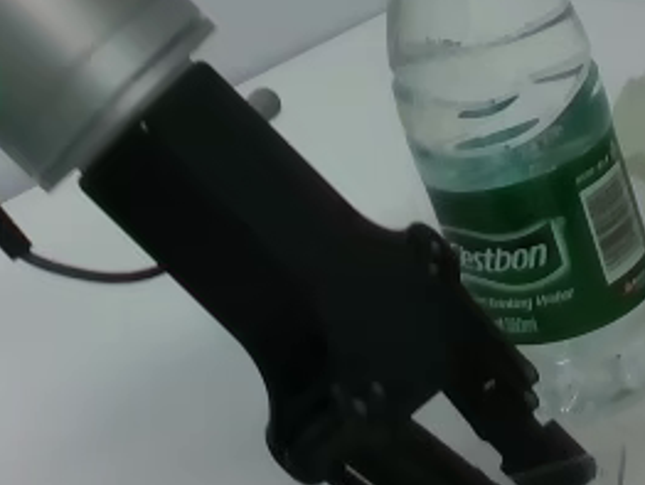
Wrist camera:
deeper of pixel <412, 25> and pixel <402, 444>: Pixel <412, 25>
range delta pixel <70, 439> minus pixel <449, 360>: 21.8 centimetres
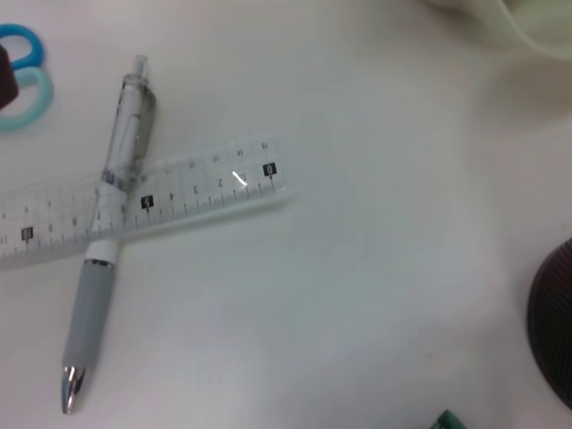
range delta pixel <88, 45> minus pixel <58, 270>: 3.5 centimetres
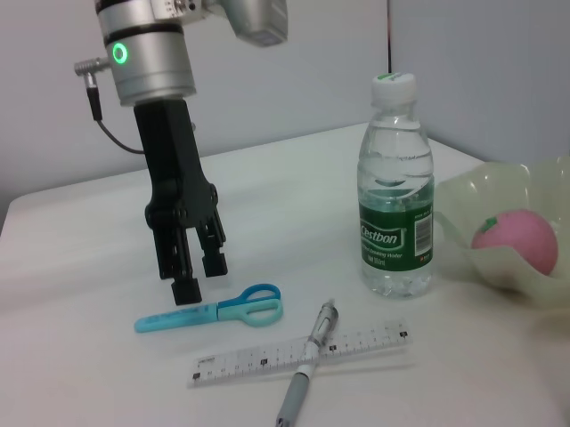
range delta pixel <325, 134> minus pixel <446, 383>: 52.7 centimetres
